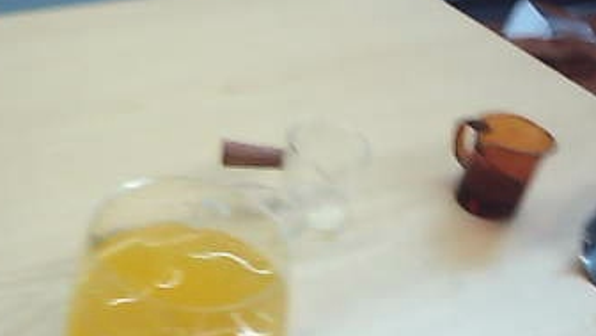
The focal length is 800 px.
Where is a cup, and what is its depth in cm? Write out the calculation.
Pixel: (499, 148)
Edges: (504, 114), (504, 217)
Size in the image = 217 − 114 = 103 px
Real size ≈ 8.0 cm
Distance = focal length × real size ÷ size in the image = 800 × 8.0 ÷ 103 = 62.1 cm
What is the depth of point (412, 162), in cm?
67.1
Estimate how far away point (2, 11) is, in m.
2.007
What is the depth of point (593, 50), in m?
2.680
